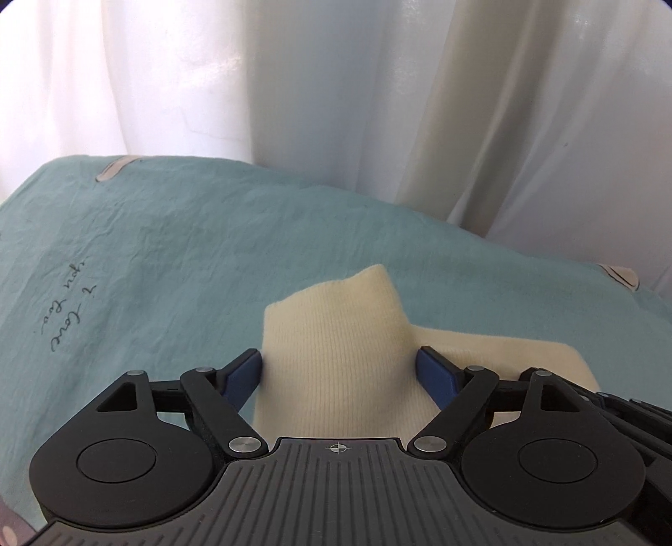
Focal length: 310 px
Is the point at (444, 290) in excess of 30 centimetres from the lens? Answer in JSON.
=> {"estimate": false}
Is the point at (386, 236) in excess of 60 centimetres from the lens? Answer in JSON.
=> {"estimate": false}
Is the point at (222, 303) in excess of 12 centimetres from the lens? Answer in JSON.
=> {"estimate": true}
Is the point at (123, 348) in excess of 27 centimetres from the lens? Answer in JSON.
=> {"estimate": false}
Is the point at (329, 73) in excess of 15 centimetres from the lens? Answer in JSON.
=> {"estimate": true}
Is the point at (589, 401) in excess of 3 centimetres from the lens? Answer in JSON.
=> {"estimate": true}
